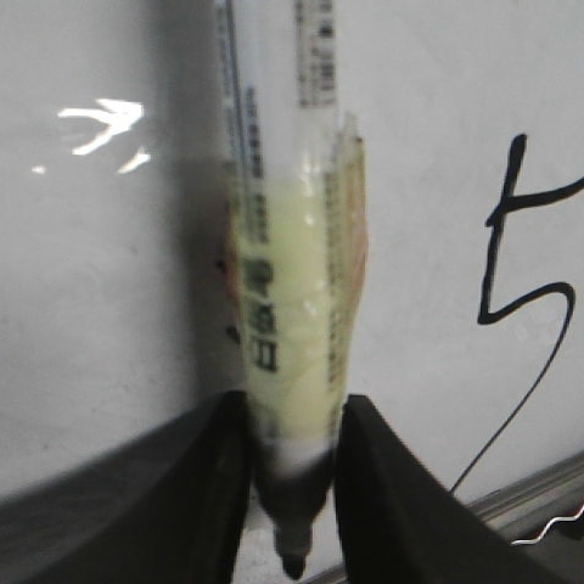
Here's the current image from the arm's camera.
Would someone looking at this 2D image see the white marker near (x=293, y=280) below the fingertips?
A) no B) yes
A
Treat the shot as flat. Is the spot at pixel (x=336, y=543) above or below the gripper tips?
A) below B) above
A
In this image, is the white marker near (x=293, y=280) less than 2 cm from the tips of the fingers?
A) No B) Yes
A
